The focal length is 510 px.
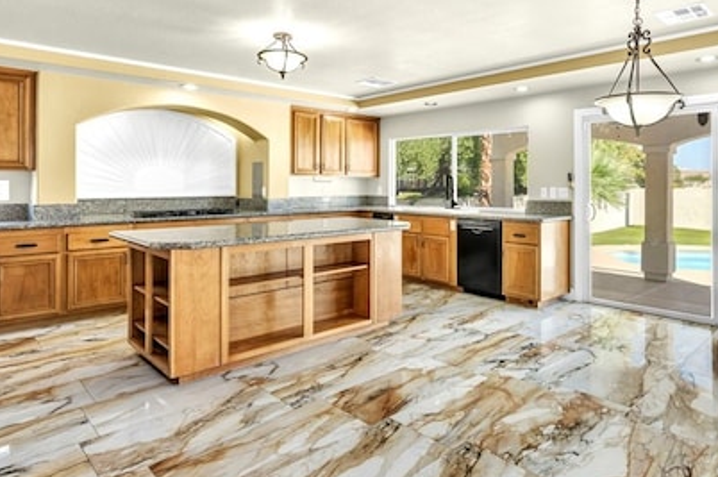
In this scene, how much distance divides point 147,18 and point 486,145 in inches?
160

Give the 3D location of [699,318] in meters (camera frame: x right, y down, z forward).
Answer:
(3.01, 0.71, 4.23)

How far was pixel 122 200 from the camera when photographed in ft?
19.5

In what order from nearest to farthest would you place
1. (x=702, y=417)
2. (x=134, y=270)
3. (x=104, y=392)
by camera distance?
(x=702, y=417) < (x=104, y=392) < (x=134, y=270)

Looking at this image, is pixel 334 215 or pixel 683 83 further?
pixel 334 215

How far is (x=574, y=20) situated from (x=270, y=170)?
4146 mm

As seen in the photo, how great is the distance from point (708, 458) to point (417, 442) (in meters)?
1.32

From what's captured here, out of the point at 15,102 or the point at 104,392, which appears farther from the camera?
the point at 15,102

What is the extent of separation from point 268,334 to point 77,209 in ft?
8.98

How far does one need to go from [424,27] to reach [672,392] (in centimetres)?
296

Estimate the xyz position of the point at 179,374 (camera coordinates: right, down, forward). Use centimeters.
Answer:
(-107, 81, 338)

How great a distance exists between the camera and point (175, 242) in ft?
10.8

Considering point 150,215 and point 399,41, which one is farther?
point 150,215

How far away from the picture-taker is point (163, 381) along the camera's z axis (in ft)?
11.4

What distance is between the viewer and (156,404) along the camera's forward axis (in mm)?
3135

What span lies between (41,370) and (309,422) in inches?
81.4

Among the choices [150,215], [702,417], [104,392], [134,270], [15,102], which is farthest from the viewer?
[150,215]

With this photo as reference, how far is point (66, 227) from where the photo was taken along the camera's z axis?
4909mm

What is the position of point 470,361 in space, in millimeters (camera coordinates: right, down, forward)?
(793, 843, 3557)

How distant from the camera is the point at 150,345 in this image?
3.70 meters

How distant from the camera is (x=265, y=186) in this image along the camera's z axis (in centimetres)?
656

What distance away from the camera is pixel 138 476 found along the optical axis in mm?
2408

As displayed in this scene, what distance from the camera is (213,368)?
354 cm
